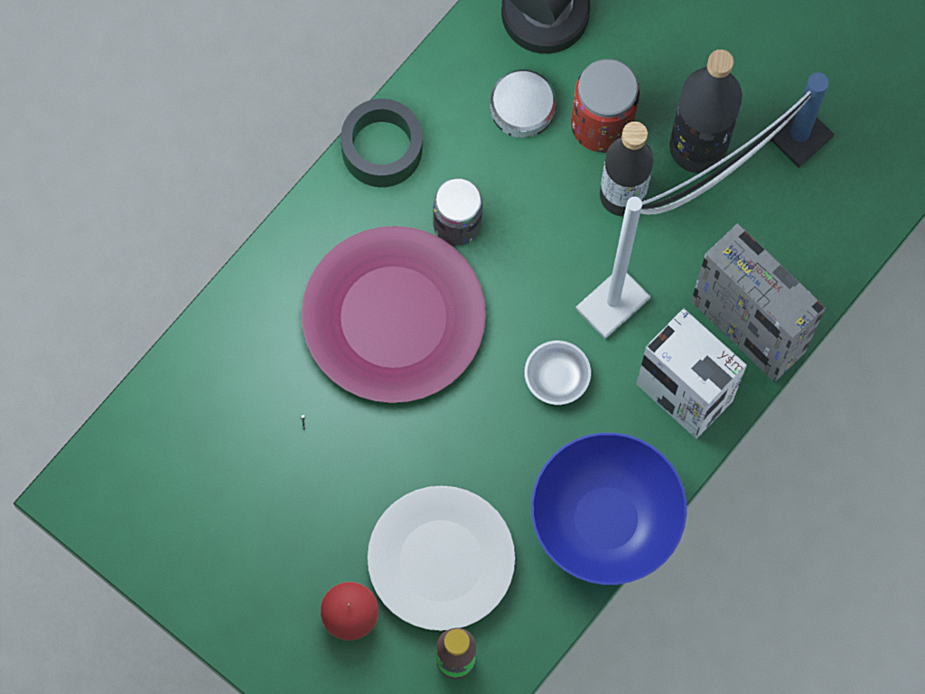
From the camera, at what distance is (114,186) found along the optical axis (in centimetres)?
489.2

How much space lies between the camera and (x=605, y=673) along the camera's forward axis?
468.3cm

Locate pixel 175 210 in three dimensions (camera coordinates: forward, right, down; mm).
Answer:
(4882, -466, -222)

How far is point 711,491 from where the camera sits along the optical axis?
4766 mm

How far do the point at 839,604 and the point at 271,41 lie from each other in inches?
51.53

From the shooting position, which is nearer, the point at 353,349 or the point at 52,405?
the point at 353,349

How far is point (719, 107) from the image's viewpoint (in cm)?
370.7

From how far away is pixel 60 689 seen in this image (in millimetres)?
4664

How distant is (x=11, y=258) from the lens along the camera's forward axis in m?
4.855

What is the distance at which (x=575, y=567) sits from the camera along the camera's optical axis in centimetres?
372.7

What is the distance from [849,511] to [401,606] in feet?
4.080

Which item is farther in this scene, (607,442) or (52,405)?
(52,405)

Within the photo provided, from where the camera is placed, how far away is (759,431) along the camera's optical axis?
479.4cm

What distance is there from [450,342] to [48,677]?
3.833ft

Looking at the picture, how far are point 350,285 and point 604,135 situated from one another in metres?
0.379

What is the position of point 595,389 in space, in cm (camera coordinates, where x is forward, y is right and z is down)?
(382.6, 17.0, 5.5)

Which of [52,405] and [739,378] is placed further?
[52,405]

